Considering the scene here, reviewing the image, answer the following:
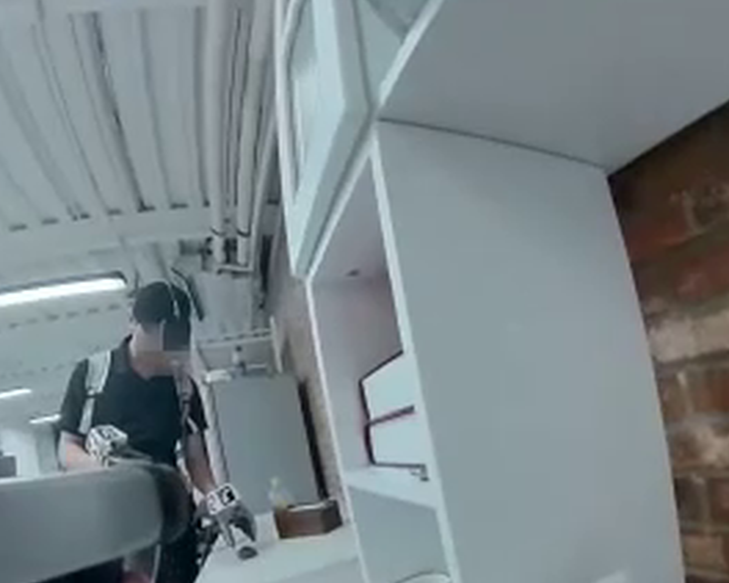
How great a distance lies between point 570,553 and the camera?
0.219 m

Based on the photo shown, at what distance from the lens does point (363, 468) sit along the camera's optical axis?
1.498ft

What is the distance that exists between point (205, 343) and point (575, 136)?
10.075 ft

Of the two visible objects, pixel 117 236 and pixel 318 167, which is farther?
pixel 117 236

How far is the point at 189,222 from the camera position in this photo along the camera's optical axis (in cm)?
324.8

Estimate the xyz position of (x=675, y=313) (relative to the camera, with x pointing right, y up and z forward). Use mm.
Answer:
(314, -7, 355)

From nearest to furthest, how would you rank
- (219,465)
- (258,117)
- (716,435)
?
(716,435) → (258,117) → (219,465)

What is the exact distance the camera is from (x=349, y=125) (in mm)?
304

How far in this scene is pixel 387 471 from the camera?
1.234 feet

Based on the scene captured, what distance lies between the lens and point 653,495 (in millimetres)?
255

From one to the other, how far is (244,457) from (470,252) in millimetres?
2349

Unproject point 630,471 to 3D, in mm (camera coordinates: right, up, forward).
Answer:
(204, -134, 257)

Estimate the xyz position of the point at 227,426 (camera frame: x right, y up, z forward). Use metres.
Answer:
(-0.799, -0.730, 2.327)

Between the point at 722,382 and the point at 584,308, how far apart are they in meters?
0.181

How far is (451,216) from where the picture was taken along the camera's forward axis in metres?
0.282

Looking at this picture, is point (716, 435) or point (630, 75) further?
point (716, 435)

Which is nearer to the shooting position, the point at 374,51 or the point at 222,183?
the point at 374,51

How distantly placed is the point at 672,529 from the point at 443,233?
31.4 centimetres

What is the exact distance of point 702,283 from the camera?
0.326 meters

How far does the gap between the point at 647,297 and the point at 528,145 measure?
0.219m

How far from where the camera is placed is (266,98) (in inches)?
75.23

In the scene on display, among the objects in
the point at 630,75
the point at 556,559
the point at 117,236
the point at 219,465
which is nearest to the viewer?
the point at 556,559

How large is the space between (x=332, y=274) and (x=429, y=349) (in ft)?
0.928
